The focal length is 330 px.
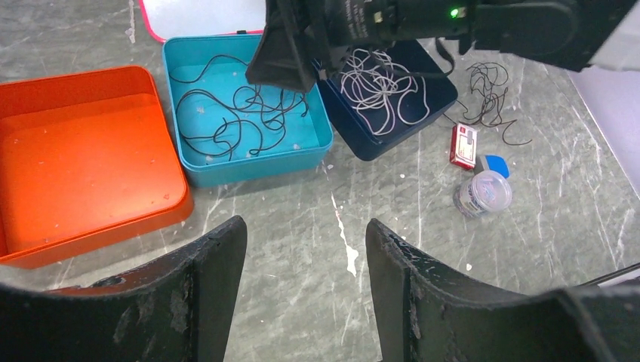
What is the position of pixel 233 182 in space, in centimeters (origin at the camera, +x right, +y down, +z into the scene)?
(-11.0, 0.0, 41.8)

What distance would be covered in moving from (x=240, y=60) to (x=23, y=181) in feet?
0.975

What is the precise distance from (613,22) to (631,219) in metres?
0.589

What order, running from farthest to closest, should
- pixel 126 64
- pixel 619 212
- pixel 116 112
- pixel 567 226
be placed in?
pixel 619 212, pixel 567 226, pixel 126 64, pixel 116 112

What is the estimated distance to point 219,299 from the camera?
0.107 meters

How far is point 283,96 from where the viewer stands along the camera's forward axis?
48.0cm

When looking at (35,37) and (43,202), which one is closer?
(43,202)

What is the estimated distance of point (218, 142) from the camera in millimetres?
429

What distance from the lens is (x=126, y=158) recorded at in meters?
0.392

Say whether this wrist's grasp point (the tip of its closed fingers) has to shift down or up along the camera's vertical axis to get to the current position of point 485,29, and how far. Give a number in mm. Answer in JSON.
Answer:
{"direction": "up", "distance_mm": 116}

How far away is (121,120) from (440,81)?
46.0cm

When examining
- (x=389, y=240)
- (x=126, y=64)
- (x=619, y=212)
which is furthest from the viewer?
(x=619, y=212)

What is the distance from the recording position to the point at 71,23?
437mm

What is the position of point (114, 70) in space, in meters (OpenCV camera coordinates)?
(-0.235, -0.129, 0.369)

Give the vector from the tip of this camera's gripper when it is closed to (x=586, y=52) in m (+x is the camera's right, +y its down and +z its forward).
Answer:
(0.168, -0.097, 0.046)

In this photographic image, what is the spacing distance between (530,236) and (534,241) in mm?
10

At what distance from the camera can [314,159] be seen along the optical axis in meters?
0.423

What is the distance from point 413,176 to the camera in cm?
49.3

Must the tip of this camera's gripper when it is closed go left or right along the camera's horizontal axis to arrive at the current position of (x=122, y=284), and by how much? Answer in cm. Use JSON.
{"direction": "left", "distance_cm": 3.7}

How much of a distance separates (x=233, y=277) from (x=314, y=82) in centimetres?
20.7

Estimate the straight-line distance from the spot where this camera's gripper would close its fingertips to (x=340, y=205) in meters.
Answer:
0.298

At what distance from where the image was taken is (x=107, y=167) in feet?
1.256

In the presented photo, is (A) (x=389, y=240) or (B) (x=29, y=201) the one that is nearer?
(A) (x=389, y=240)

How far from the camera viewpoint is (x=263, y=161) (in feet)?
1.260

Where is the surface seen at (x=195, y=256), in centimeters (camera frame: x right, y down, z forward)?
(-3.6, 2.1, 9.3)

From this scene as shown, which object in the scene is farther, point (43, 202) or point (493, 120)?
point (493, 120)

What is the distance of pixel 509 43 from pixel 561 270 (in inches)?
17.93
